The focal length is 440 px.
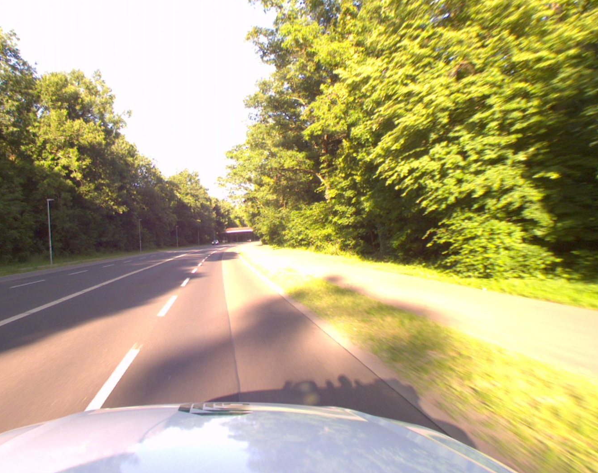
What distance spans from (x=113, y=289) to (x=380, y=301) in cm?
829

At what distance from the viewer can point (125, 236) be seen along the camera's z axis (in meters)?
65.6

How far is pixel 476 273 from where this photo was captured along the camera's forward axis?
566 inches

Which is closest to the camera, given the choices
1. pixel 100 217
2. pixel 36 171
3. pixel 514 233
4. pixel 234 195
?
pixel 514 233

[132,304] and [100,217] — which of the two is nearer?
[132,304]

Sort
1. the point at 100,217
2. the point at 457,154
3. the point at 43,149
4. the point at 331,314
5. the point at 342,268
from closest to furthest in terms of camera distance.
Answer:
the point at 331,314, the point at 457,154, the point at 342,268, the point at 43,149, the point at 100,217

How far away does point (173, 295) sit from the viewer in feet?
38.7

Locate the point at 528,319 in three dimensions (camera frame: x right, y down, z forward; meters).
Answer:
(3.78, 1.40, 8.48)

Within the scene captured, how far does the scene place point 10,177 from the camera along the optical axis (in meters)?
34.5

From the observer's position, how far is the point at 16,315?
8.33m

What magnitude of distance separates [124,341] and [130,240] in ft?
214

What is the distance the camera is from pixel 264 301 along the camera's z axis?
36.7 ft

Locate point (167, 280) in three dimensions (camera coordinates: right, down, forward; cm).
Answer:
(-518, 171, 1634)

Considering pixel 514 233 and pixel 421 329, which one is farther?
pixel 514 233

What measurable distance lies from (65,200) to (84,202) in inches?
207

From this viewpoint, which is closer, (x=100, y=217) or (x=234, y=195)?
(x=100, y=217)

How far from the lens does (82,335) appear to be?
661 cm

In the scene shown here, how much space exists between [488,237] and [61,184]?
35.7 meters

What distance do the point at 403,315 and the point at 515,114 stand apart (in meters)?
7.13

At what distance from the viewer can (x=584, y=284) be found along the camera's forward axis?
11181 millimetres

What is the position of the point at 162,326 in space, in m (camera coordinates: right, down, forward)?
(-2.47, 1.59, 7.49)

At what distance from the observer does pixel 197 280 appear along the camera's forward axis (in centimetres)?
1677

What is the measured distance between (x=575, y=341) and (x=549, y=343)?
0.38 meters
